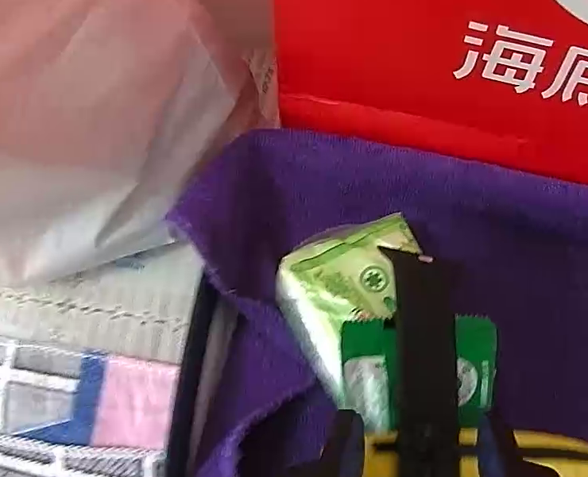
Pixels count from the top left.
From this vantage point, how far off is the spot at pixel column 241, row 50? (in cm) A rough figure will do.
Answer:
21
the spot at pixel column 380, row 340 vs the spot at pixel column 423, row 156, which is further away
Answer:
spot at pixel column 423, row 156
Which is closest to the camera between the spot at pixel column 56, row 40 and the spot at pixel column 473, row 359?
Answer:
spot at pixel column 56, row 40
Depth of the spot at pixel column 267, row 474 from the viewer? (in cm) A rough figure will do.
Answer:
16
